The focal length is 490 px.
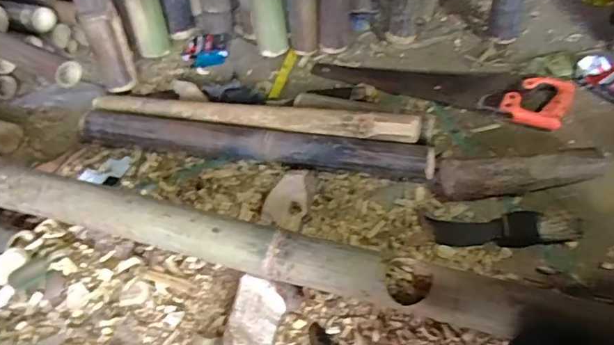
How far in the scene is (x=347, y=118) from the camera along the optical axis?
0.833 metres

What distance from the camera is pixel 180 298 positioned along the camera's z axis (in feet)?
2.470

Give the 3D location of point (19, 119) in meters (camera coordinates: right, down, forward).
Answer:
(-0.604, -0.114, 1.071)

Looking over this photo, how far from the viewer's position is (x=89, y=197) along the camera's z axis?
724 millimetres

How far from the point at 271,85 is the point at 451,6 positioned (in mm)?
458

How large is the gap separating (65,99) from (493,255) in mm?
893

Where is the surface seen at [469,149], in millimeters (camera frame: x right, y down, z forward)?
(290, -41, 851)

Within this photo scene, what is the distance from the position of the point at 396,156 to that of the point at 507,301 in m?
0.296

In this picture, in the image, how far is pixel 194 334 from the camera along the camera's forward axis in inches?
28.27

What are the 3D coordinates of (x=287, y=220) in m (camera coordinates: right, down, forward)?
(-0.028, 0.072, 0.769)

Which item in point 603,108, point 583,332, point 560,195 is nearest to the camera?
point 583,332

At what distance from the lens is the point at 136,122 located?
91.9 centimetres

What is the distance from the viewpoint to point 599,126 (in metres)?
0.831

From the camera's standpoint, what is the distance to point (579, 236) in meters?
0.710

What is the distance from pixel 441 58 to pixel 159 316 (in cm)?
71.3

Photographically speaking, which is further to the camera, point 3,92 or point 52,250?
point 3,92

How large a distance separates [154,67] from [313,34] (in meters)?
0.369

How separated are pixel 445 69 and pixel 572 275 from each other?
1.545 ft

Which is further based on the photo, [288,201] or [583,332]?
[288,201]

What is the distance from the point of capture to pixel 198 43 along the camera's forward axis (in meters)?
1.100

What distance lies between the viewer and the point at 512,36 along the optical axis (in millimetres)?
970

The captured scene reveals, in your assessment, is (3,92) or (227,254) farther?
(3,92)

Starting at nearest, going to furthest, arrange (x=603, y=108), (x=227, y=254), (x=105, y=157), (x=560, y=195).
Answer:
1. (x=227, y=254)
2. (x=560, y=195)
3. (x=603, y=108)
4. (x=105, y=157)
